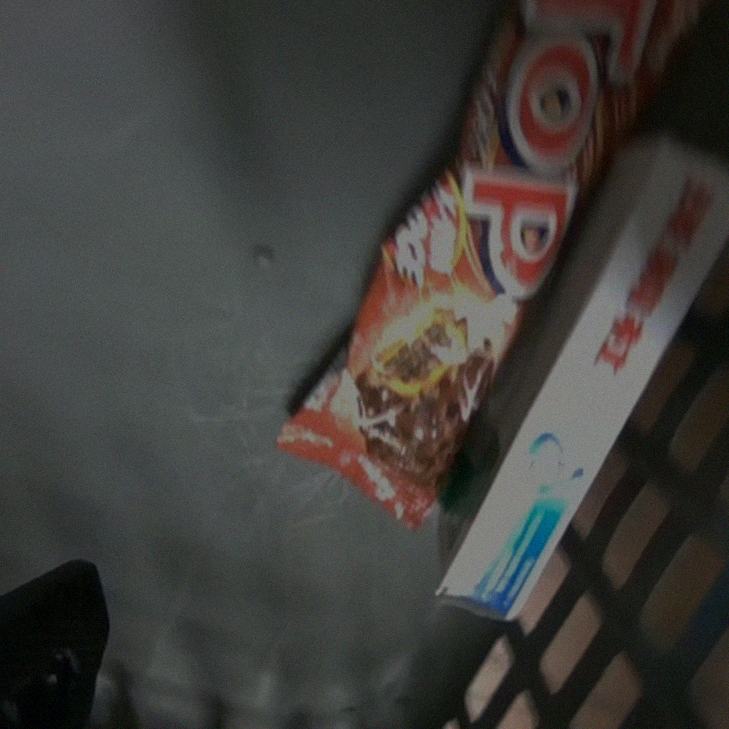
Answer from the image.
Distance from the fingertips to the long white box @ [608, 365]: 8.4 cm.
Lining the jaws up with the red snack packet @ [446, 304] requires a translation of 0.8 cm right and 0.6 cm up.
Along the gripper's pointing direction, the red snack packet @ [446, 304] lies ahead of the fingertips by 10.4 cm.
